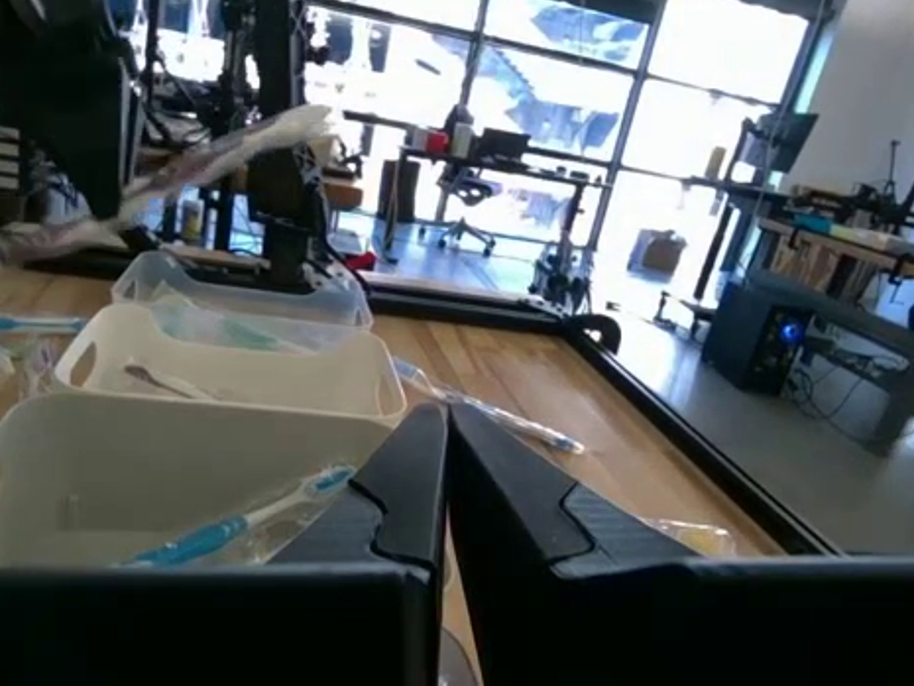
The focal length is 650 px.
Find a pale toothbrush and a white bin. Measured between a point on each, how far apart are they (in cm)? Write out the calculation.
Pale toothbrush: at (207, 539), depth ≈ 28.7 cm
White bin: at (337, 382), depth ≈ 48.0 cm
Gap across the image ≈ 6.7 cm
Depth gap = 48.0 - 28.7 = 19.3 cm
Distance = √(gap across the image² + depth gap²) = √(6.7² + 19.3²) = 20.4 cm
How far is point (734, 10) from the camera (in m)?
4.18
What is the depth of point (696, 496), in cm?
50.7
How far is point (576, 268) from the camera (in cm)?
384.0
